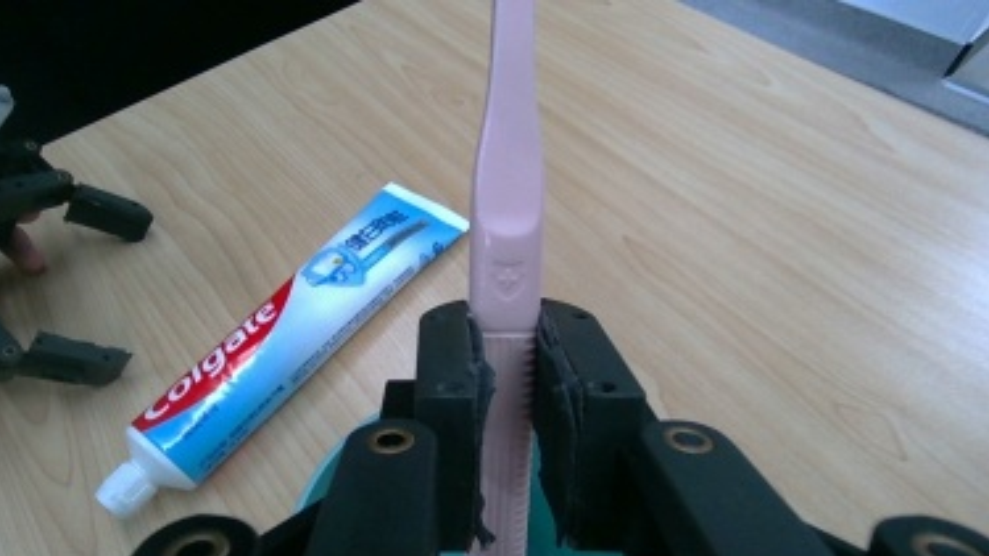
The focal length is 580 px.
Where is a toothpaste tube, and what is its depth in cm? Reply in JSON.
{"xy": [217, 401], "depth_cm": 23.9}
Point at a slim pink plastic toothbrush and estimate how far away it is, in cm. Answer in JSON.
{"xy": [505, 235], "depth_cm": 9.4}
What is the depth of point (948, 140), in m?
0.333
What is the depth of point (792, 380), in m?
0.257
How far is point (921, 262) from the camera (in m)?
0.287
